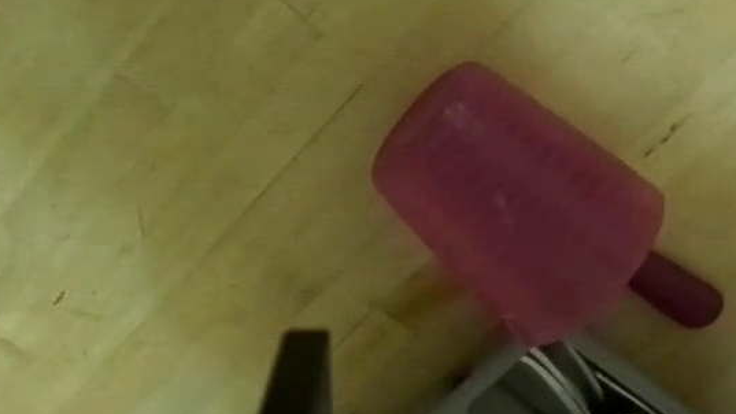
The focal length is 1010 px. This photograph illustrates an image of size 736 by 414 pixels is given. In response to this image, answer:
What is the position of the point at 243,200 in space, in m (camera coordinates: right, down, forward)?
(-0.049, -0.002, 0.398)

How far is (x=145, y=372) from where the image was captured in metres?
0.441

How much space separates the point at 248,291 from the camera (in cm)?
41.9

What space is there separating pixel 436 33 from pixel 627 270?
0.359 ft

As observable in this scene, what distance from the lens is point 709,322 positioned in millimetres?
416

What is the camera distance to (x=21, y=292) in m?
0.421

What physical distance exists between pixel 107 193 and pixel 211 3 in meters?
0.089

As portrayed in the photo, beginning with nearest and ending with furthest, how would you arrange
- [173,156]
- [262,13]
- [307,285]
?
[262,13] → [173,156] → [307,285]

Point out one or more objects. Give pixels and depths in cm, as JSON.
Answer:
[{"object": "purple spoon", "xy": [680, 289], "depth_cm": 40.7}, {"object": "cup", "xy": [521, 195], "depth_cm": 32.5}]

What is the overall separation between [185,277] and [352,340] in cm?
7.6

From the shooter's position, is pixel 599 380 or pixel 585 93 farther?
pixel 599 380

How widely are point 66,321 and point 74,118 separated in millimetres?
95

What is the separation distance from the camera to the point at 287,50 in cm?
36.8

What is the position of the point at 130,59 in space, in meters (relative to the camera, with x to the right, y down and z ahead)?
(-0.085, -0.053, 0.371)

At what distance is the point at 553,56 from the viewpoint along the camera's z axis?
0.368 meters

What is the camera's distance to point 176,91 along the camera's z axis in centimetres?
37.6

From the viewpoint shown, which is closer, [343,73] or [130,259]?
[343,73]

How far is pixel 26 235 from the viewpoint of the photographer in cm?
40.7
